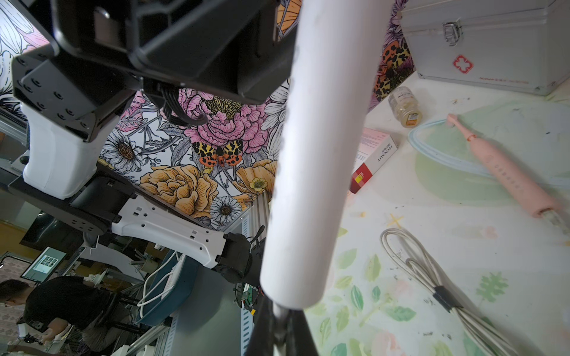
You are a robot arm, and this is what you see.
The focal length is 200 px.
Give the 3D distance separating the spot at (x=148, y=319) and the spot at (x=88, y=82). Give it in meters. 0.753 m
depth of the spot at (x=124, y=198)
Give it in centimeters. 35.2 cm
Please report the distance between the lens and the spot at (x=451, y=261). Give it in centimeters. 27.5 cm
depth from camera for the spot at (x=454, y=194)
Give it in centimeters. 31.5 cm
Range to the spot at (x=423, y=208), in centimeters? 33.4 cm
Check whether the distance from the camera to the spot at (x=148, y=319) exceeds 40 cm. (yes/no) yes
